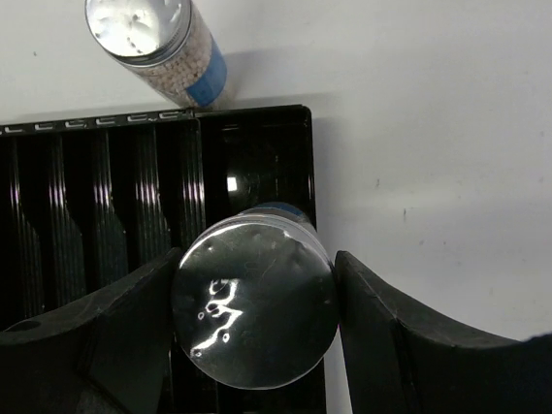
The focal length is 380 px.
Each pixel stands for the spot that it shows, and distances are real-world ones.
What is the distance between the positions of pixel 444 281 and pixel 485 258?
0.041 metres

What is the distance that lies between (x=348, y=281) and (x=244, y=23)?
0.301 metres

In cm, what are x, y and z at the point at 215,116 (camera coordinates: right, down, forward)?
(-4.8, -7.1, 30.3)

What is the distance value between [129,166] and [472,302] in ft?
1.086

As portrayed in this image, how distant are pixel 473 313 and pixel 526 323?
0.151 feet

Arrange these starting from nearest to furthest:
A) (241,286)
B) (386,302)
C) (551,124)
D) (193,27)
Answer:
(386,302)
(241,286)
(193,27)
(551,124)

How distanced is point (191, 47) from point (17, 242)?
10.24 inches

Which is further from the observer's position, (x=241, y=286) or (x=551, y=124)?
(x=551, y=124)

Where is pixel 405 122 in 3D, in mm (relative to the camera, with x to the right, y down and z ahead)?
(115, -75, 341)

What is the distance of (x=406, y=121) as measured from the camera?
34.1 centimetres

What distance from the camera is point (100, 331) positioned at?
8.0 centimetres

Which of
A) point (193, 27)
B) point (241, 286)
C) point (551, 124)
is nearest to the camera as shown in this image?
point (241, 286)

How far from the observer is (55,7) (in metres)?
0.358

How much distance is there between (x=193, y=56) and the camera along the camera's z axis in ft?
0.780

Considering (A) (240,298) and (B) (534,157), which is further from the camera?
(B) (534,157)

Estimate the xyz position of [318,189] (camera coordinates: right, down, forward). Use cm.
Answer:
(3.9, -1.6, 34.7)

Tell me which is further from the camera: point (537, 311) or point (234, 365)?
point (537, 311)

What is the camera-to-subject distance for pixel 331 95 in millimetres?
345

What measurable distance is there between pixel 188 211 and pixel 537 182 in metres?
0.310

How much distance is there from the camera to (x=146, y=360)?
10.7 cm

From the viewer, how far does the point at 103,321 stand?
3.22 inches

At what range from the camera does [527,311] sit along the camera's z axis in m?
0.335

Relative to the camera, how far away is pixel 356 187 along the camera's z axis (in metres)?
0.344
